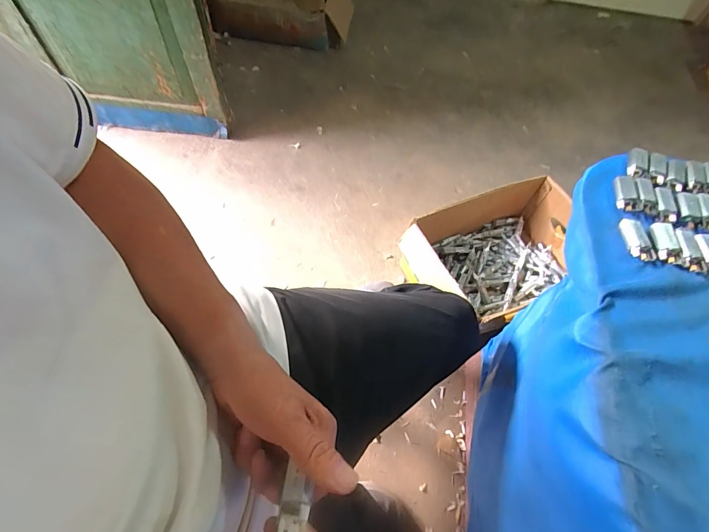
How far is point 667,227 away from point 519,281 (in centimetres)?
68.8

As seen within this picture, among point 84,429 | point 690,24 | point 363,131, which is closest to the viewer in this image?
point 84,429

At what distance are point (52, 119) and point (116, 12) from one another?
0.99 meters

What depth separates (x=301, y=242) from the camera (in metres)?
1.09

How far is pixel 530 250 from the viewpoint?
3.568ft

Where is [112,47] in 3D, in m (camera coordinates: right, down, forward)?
(-0.668, -0.600, 1.045)

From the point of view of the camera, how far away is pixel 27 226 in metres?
0.21

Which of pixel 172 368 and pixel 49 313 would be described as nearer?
pixel 49 313

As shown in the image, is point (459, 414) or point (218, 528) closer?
point (218, 528)

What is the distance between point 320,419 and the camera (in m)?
0.27

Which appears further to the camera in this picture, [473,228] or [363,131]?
[363,131]

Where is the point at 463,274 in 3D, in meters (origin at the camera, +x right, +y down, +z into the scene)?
(0.299, 0.023, 1.043)

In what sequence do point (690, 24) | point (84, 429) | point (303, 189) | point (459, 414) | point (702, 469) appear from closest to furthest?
point (84, 429), point (702, 469), point (459, 414), point (303, 189), point (690, 24)

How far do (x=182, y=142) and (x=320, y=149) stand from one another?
0.47 metres

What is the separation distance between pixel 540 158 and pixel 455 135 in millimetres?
301

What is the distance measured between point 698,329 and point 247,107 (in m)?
1.45

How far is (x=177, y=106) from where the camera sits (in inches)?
46.92

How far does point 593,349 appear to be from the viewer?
0.34 m

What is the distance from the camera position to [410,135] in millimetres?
1336

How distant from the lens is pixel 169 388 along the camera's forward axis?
0.25 m

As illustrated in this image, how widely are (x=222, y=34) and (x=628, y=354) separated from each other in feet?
5.83

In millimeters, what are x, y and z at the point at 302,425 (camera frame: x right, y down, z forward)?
(-33, 102, 244)

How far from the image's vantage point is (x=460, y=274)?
104.4 centimetres
